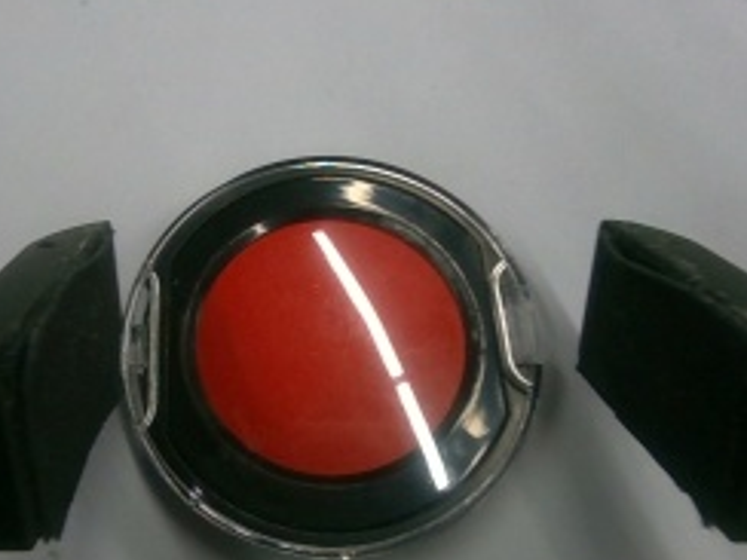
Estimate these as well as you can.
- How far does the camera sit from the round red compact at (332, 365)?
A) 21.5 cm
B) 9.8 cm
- B
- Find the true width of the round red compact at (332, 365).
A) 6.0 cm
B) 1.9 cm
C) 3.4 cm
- A
